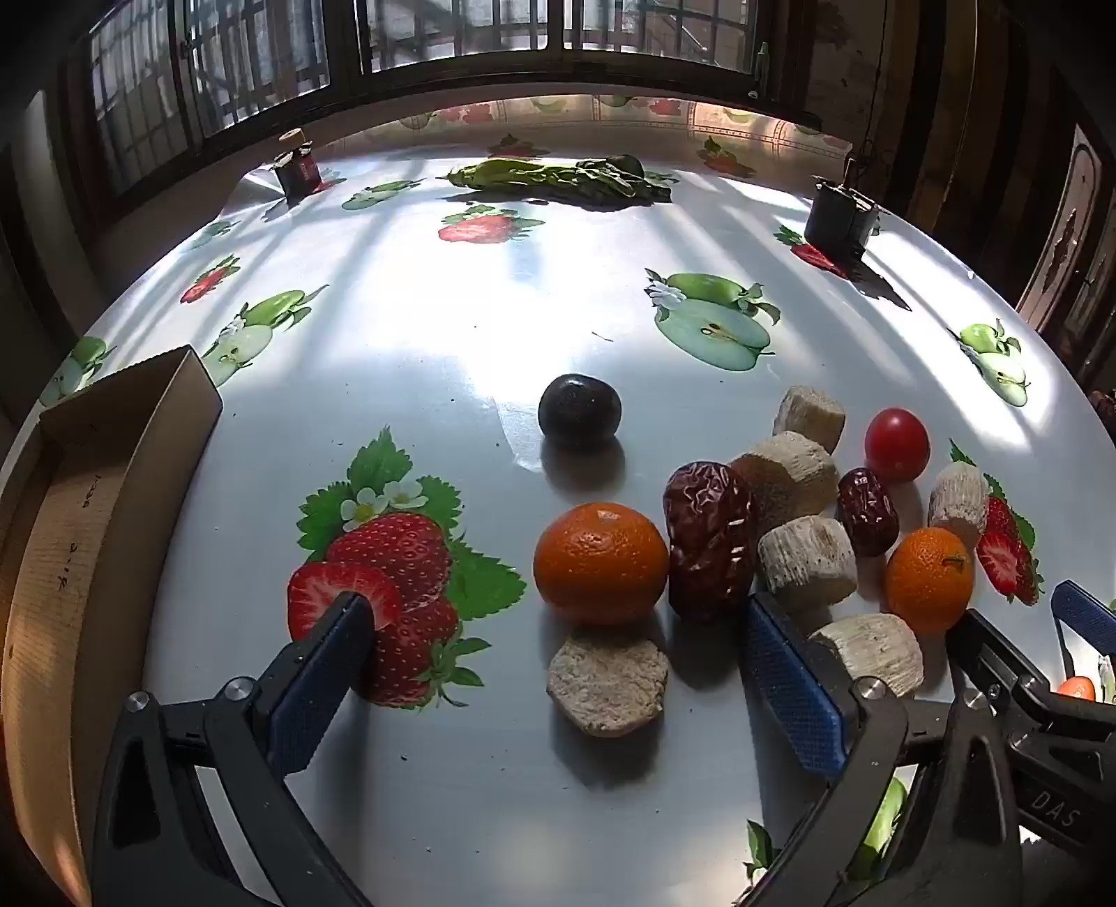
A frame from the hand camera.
**Question:** Does moving the red tomato located at [897, 445] a short way to the right in the image take it farther from the dark plum located at [579, 410]?
**Answer:** yes

**Question:** To guard the small dark jar located at [297, 165] against a sideways collision with the tangerine located at [600, 562], on which side of the small dark jar located at [297, 165] should a bumper go, right or left?
**Answer:** right

**Question:** After img = np.fliplr(img), which side of the small dark jar located at [297, 165] is the large red date located at [710, 541] on, left or right?
**Answer:** left

**Question:** If a waterline drawn on the image rose steadily from its bottom edge, which of the small dark jar located at [297, 165] or the tangerine located at [600, 562] would it reach last?
**Answer:** the small dark jar

**Question:** If a portrait-mode effect kept the foreground crisp and blurred the background, which of the large red date located at [710, 541] or the small dark jar located at [297, 165] would end up blurrier?
**Answer:** the small dark jar

